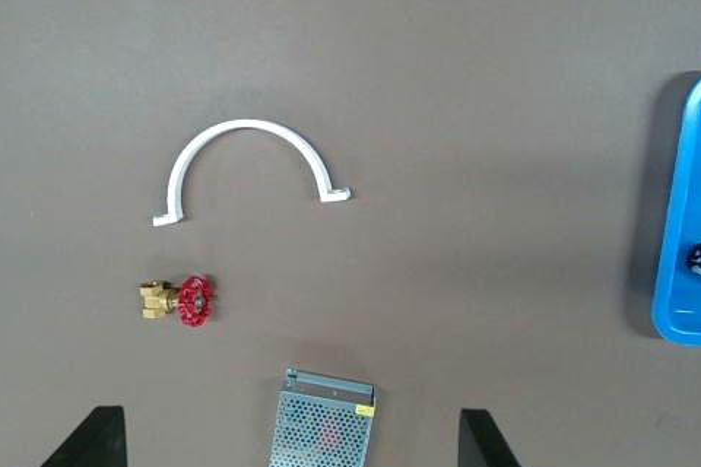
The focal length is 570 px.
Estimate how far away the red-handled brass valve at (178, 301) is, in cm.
59.5
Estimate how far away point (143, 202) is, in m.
0.591
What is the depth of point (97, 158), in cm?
58.6
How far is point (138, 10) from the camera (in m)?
0.552
